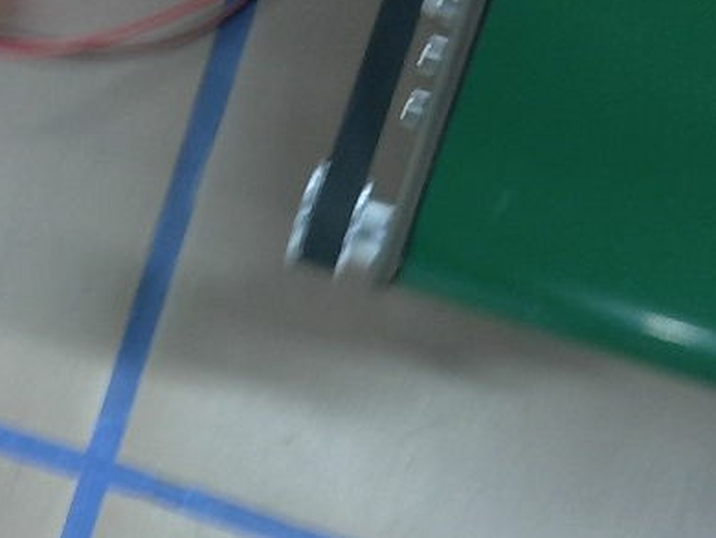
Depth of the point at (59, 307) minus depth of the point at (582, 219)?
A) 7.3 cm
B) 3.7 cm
A)
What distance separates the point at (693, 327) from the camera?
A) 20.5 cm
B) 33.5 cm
A)
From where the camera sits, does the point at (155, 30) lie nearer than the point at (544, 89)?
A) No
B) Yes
A)
